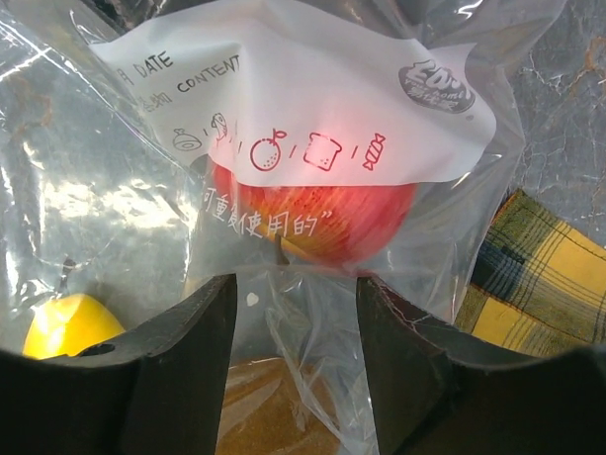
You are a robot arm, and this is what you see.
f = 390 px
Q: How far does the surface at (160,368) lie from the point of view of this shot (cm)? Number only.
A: 6.6
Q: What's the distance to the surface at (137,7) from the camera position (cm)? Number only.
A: 10.7
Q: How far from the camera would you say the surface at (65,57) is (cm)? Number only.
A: 17.3
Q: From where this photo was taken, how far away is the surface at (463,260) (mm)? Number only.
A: 208
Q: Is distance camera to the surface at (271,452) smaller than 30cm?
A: yes
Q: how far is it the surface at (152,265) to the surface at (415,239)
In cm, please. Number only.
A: 13.6
